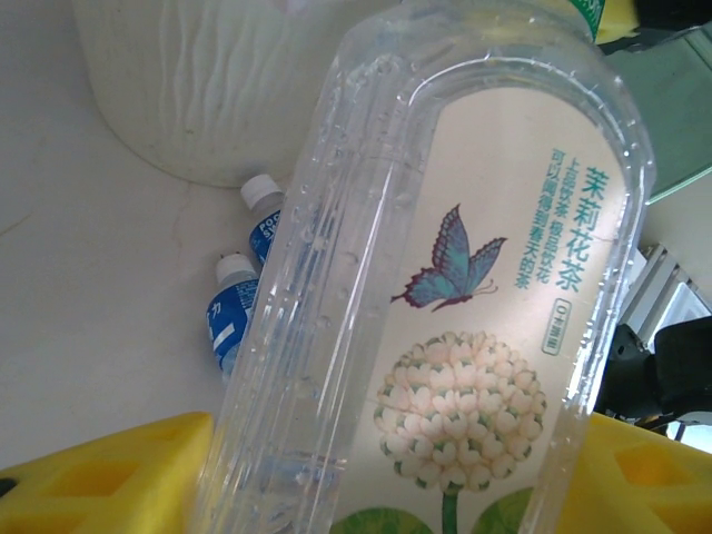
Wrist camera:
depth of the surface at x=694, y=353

39.9 centimeters

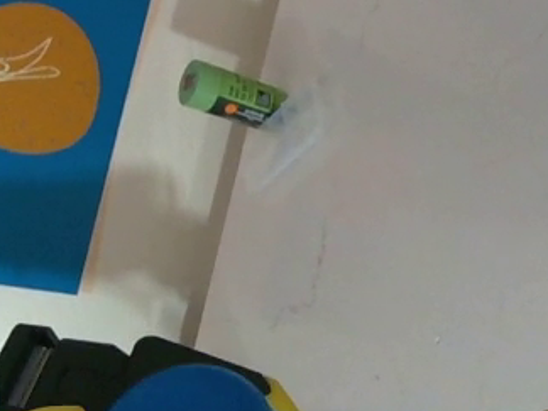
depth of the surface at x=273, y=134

71.9 centimeters

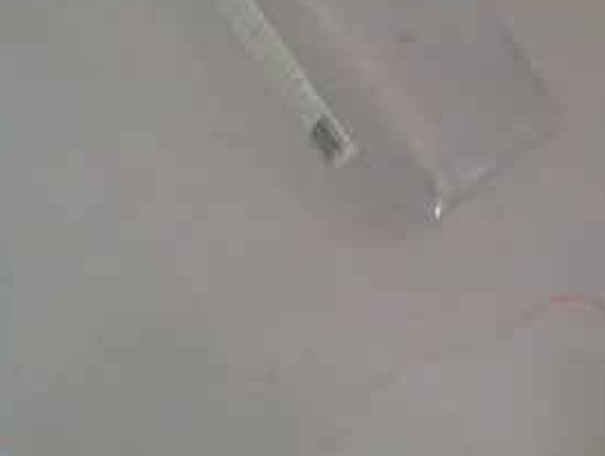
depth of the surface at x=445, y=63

23.0 centimeters

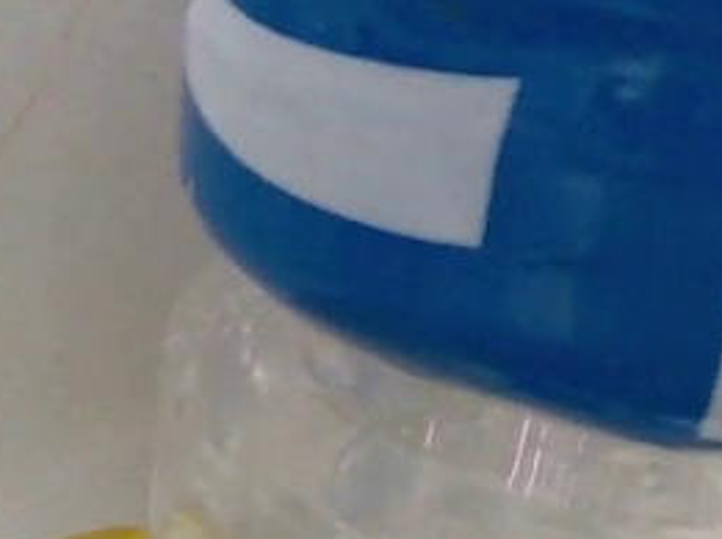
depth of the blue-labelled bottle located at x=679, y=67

6.0 centimeters

